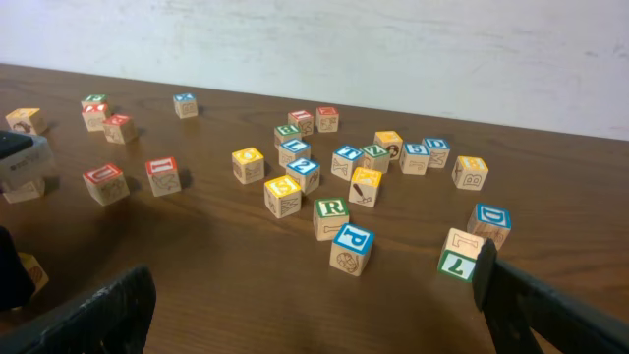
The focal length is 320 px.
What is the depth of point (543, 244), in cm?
33.1
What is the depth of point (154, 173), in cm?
34.7
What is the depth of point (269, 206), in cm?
34.8
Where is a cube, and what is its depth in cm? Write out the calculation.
Pixel: (350, 252)
Opposite edges: (342, 271), (359, 227)
Size in the image = sqrt((359 - 342)^2 + (271 - 227)^2) = 47 px
Actual size ≈ 4.2 cm
Depth = focal length * actual size / size in the image = 320 * 4.2 / 47 = 28.6 cm
